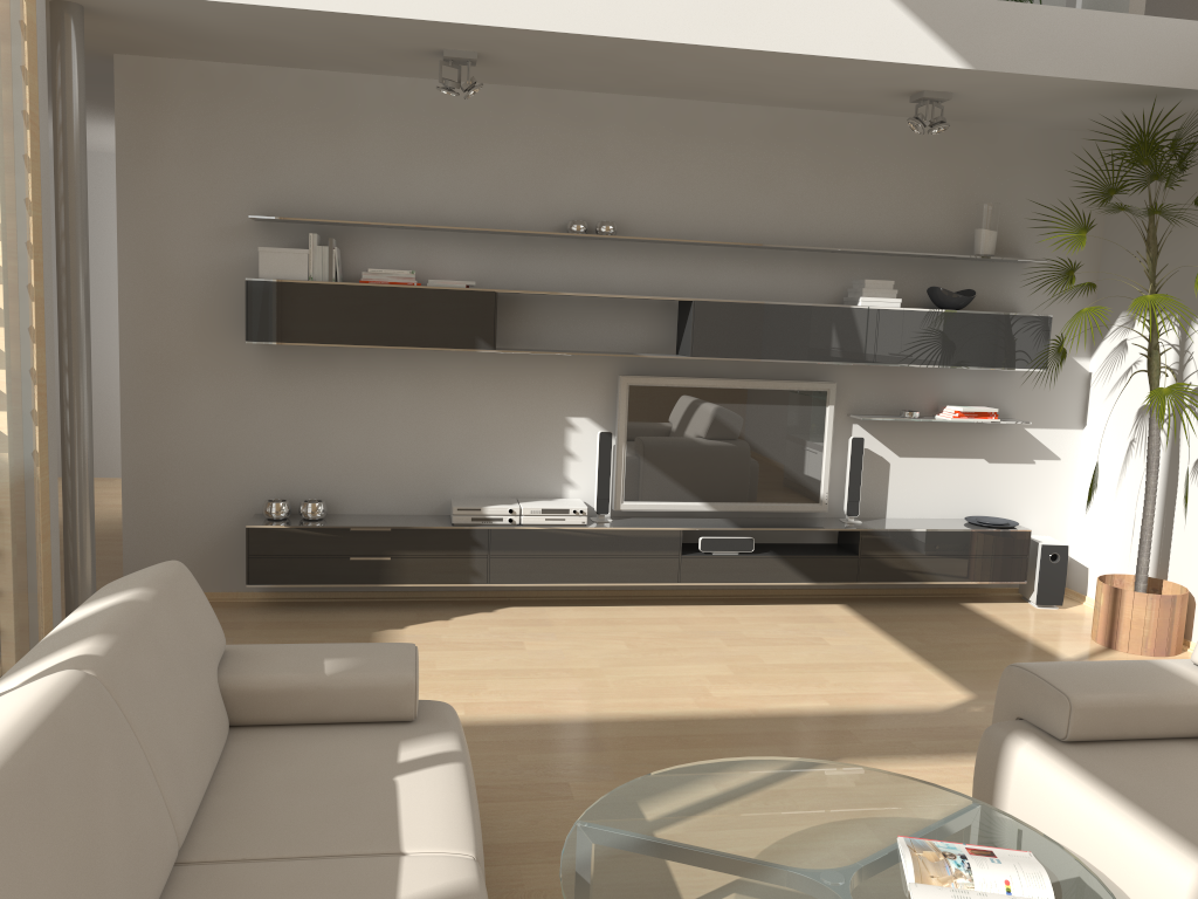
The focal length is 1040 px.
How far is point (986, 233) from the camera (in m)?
5.691
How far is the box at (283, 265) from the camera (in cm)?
508.3
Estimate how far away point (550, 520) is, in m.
5.486
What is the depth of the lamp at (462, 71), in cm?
471.4
